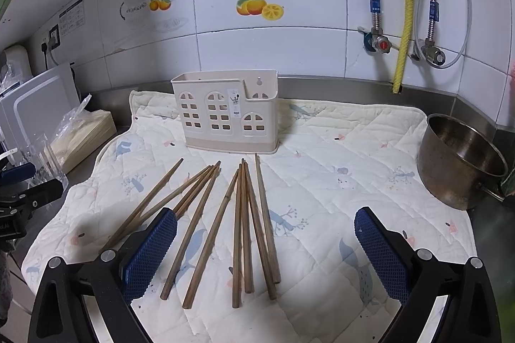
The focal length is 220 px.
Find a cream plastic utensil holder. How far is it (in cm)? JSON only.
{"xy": [227, 110], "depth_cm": 37.3}
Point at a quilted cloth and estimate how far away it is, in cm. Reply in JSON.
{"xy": [342, 158], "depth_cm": 38.5}
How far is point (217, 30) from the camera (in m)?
0.433
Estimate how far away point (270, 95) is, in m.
0.400
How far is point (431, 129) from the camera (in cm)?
27.1
